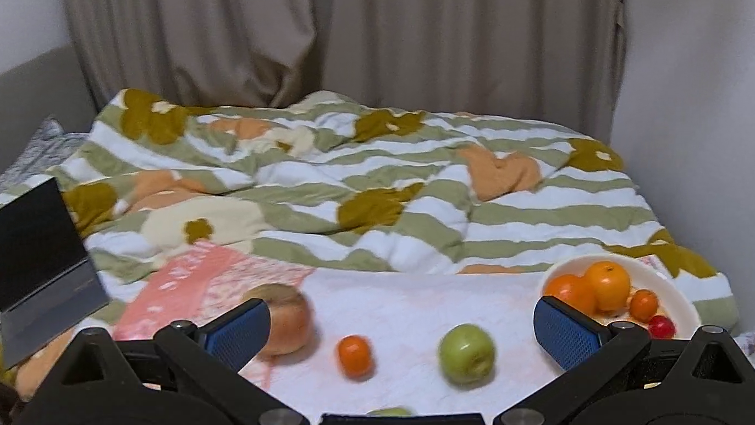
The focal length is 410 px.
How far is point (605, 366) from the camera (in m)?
0.076
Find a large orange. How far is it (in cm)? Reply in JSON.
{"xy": [568, 287], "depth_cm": 38.6}
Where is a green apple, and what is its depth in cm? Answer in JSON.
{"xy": [467, 352], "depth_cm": 33.7}
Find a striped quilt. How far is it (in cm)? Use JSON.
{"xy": [326, 180], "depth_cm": 96.9}
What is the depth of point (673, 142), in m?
0.997
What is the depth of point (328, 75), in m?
1.434
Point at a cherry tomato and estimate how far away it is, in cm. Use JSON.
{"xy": [354, 349], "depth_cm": 34.9}
